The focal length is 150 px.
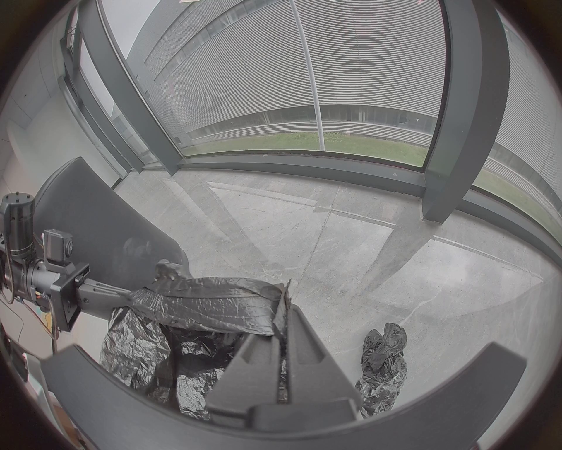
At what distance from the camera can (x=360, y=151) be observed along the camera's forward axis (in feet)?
1.411

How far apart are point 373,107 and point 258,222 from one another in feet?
1.534

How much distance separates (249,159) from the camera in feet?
2.052

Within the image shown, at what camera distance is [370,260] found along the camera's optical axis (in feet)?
1.023

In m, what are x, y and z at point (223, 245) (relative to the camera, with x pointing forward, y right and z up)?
(0.454, -0.181, -0.061)

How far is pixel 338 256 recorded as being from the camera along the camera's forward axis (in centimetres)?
34.0

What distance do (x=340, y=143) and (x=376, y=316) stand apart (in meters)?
0.493

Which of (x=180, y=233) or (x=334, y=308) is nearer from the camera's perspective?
(x=334, y=308)

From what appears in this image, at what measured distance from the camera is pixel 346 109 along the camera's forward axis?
34.2cm

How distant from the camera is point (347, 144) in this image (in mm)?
435

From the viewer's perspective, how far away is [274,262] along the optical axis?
377 millimetres

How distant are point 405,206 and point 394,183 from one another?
0.072 metres

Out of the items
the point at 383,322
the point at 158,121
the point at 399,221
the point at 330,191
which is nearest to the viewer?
the point at 383,322

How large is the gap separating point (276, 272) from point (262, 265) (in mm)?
43

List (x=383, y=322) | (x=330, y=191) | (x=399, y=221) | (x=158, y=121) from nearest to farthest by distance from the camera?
1. (x=383, y=322)
2. (x=399, y=221)
3. (x=330, y=191)
4. (x=158, y=121)

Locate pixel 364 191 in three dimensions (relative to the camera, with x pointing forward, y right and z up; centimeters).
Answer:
(42.3, 25.5, 10.5)

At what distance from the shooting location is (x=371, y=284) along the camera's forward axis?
283 millimetres

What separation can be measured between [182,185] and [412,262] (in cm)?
108.8

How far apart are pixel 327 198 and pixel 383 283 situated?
278 millimetres

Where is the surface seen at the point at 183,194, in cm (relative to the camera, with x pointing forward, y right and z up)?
(72.7, -53.1, 16.5)

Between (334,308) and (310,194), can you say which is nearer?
(334,308)

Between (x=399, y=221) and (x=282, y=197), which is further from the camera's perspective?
(x=282, y=197)

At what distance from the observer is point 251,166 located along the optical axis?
24.38 inches
